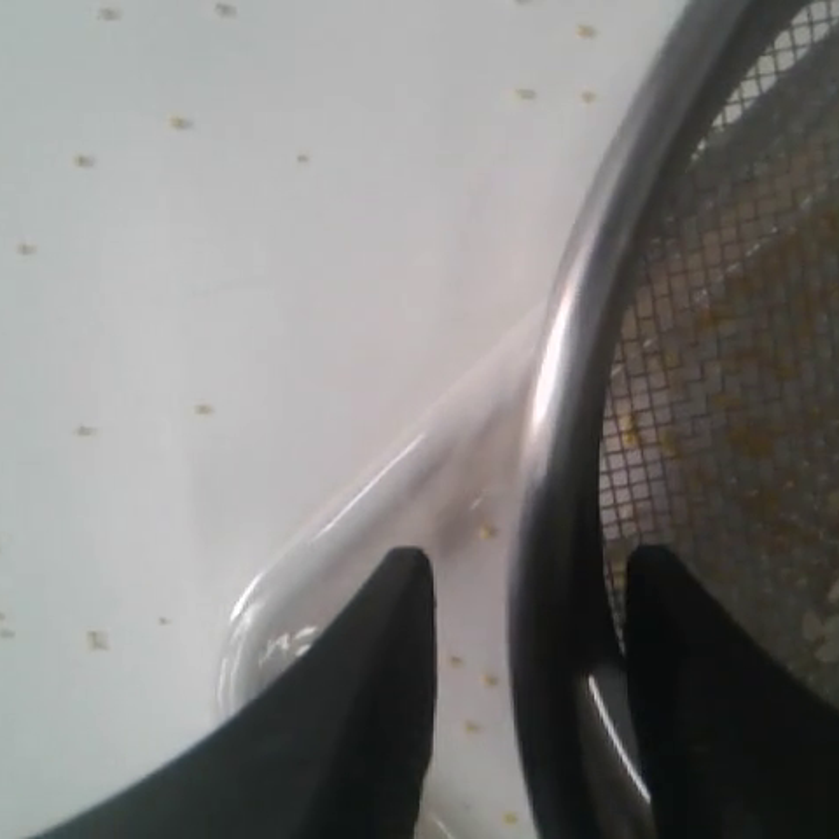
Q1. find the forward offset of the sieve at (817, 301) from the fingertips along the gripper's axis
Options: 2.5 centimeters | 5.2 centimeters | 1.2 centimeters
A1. 2.5 centimeters

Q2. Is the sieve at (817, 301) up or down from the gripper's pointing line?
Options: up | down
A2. up

